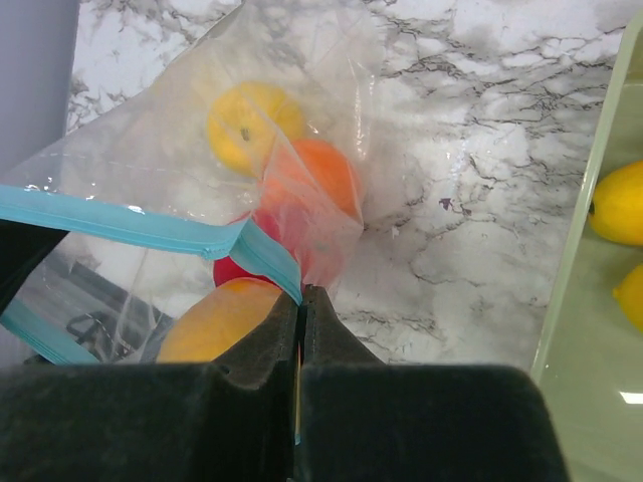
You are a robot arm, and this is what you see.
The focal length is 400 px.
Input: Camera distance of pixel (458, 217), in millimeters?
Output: about 296 mm
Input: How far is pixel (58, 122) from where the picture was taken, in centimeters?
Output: about 57.2 cm
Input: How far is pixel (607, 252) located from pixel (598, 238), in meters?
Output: about 0.010 m
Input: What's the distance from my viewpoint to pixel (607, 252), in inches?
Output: about 9.9 in
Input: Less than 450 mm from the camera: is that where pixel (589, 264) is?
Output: yes
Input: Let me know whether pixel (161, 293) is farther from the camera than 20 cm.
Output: yes
